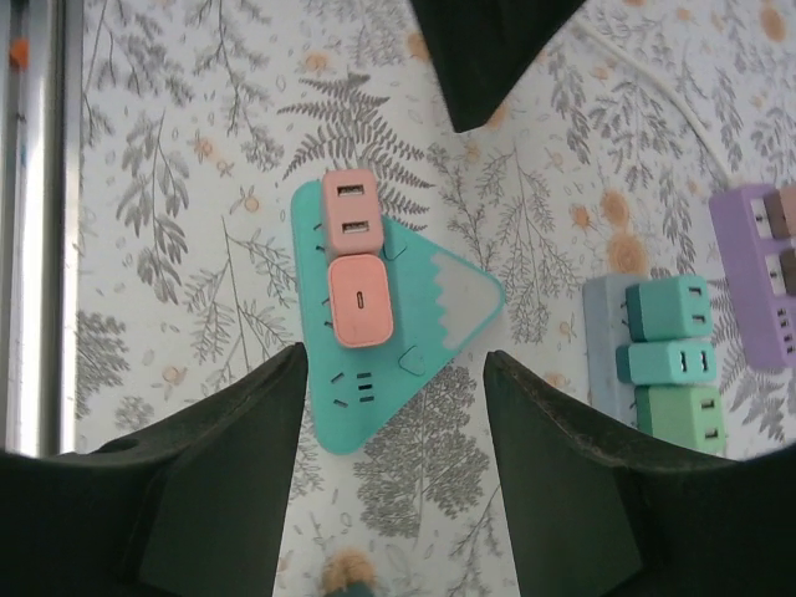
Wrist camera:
(1) A hand sweeping in sideways from the right side of the frame would come level with which one first, the teal power strip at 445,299 or the teal plug at 667,307?
Solution: the teal plug
(2) If the teal plug at 667,307 is towed to the left on screen, is it being pulled toward the pink twin-USB plug at 361,304?
Solution: yes
